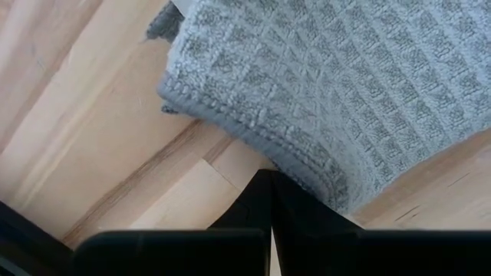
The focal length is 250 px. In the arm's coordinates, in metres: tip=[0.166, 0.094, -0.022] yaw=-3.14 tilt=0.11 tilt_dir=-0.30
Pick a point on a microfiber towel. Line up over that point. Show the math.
Microfiber towel: pixel (341, 81)
Going straight down, the gripper lands at: (270, 183)
Error right in the picture ≈ 0.024 m
Error up in the picture ≈ 0.045 m
Picture right, in the arm's axes = (cos(yaw), sin(yaw)) = (cos(-3.14), sin(-3.14)) = (-1.000, -0.002)
Picture up, in the arm's axes = (-sin(yaw), cos(yaw)) = (0.002, -1.000)
Move = error right × picture right + error up × picture up = 0.024 × (-1.000, -0.002) + 0.045 × (0.002, -1.000) = (-0.024, -0.045) m
Goal = tip + move = (0.166, 0.094) + (-0.024, -0.045) = (0.142, 0.049) m
Length of the move = √((-0.024)² + (-0.045)²) = 0.051 m
Lined up to begin with (within 0.02 m)? 0.051 ≥ 0.02, so no
